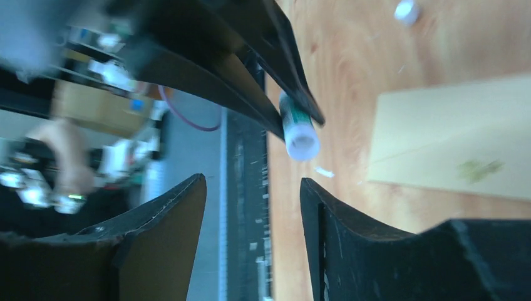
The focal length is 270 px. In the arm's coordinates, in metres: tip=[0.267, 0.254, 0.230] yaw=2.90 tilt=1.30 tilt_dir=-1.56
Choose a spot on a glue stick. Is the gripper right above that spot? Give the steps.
Glue stick: pixel (303, 144)
Where the gripper would land: (392, 209)
Offset right in the picture ≈ 0.022 m (as if seen from straight overhead; perspective puts the point's pixel left of the landing spot)
Offset up in the picture ≈ 0.021 m
Picture right, in the arm's axes = (cos(yaw), sin(yaw)) = (cos(2.90), sin(2.90)) = (-0.971, 0.239)
Picture up, in the arm's axes = (-sin(yaw), cos(yaw)) = (-0.239, -0.971)
Move = offset right * picture right + offset up * picture up = 0.022 * (-0.971, 0.239) + 0.021 * (-0.239, -0.971) = (-0.026, -0.015) m
Target = tip + move = (0.267, 0.254) + (-0.026, -0.015) = (0.241, 0.239) m
Distance to move = sqrt((-0.026)^2 + (-0.015)^2) = 0.030 m
Lined up (within 0.02 m)? 0.030 >= 0.02, so no
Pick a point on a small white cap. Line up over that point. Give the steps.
Small white cap: pixel (406, 12)
Where the gripper would land: (392, 209)
Offset right in the picture ≈ 0.058 m
Offset up in the picture ≈ 0.218 m
Picture right, in the arm's axes = (cos(yaw), sin(yaw)) = (cos(2.90), sin(2.90)) = (-0.971, 0.239)
Picture up, in the arm's axes = (-sin(yaw), cos(yaw)) = (-0.239, -0.971)
Move = offset right * picture right + offset up * picture up = 0.058 * (-0.971, 0.239) + 0.218 * (-0.239, -0.971) = (-0.108, -0.198) m
Target = tip + move = (0.267, 0.254) + (-0.108, -0.198) = (0.159, 0.056) m
Distance to move = sqrt((-0.108)^2 + (-0.198)^2) = 0.226 m
Lined up already (within 0.02 m)? 0.226 >= 0.02, so no
